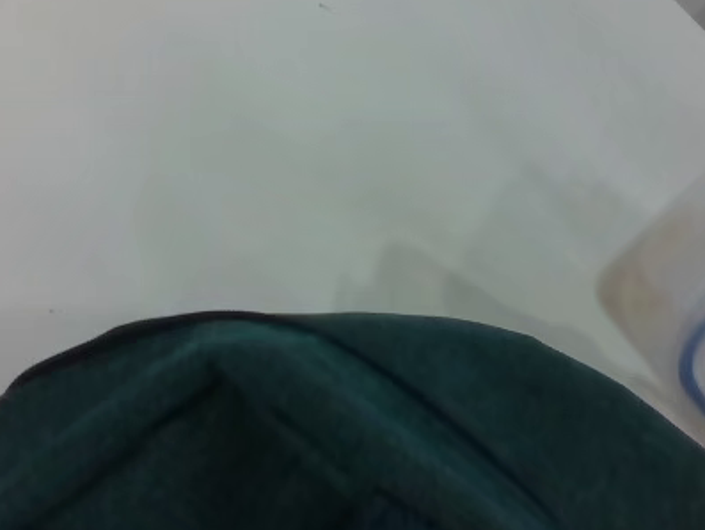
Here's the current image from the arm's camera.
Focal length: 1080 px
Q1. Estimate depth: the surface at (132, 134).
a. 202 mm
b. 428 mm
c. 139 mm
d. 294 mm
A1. b

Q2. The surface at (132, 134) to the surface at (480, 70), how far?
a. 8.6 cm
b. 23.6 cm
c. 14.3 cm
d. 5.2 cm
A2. b

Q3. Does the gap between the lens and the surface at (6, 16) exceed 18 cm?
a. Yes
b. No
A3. a

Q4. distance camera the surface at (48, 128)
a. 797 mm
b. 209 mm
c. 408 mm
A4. c

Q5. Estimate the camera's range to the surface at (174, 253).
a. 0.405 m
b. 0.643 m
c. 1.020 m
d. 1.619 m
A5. a

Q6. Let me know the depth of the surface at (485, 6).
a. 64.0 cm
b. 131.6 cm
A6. a

